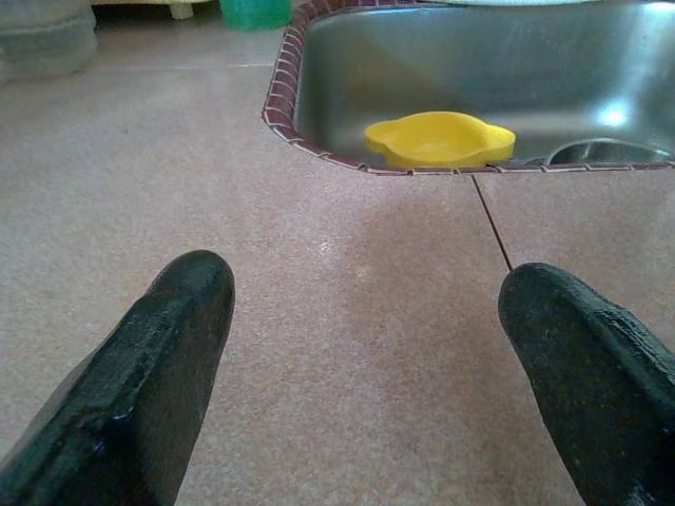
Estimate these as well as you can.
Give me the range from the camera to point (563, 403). 7.7 centimeters
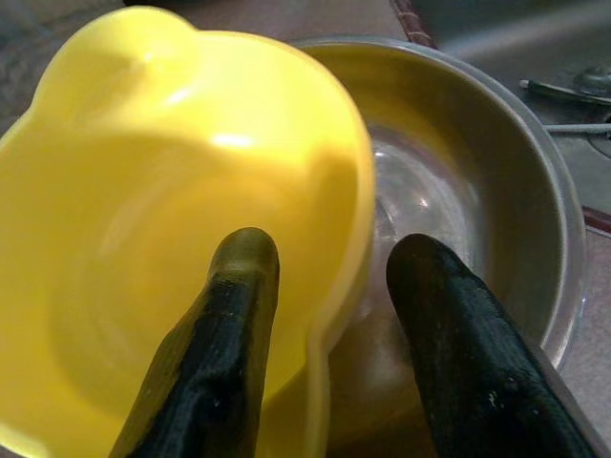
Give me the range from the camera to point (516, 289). 11.2 centimeters
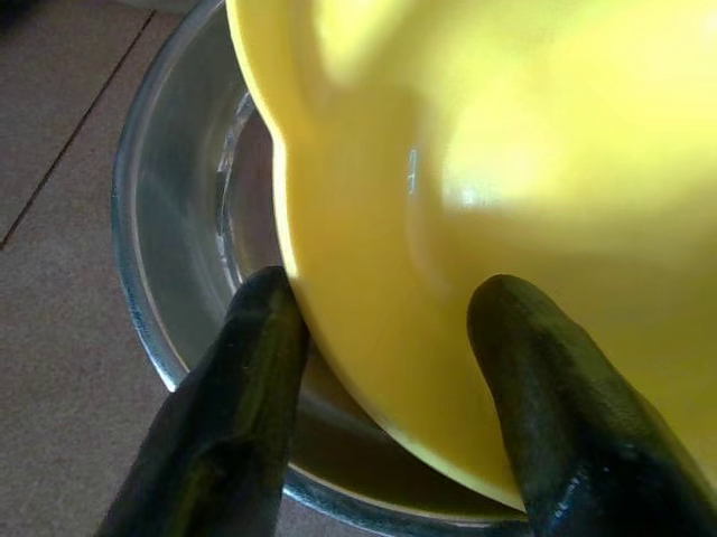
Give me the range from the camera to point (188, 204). 13.6 centimeters
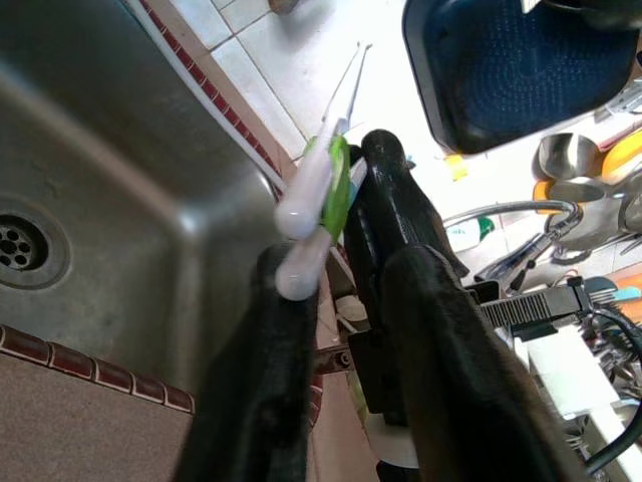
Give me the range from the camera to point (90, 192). 41.5 centimeters
